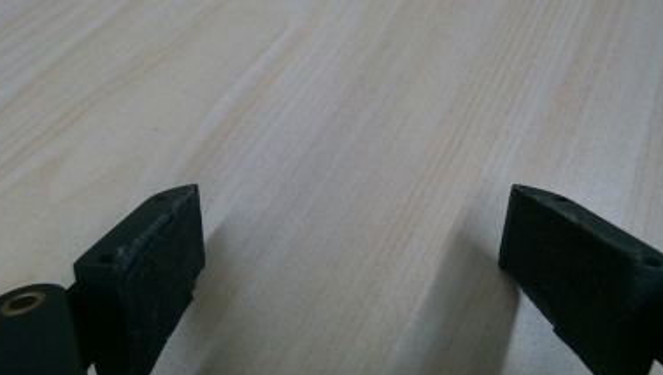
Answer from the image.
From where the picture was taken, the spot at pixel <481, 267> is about 10 centimetres away.
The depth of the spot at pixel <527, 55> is 14 centimetres.
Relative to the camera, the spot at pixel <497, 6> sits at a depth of 15 centimetres.
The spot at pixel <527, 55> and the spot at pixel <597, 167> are 5 centimetres apart.
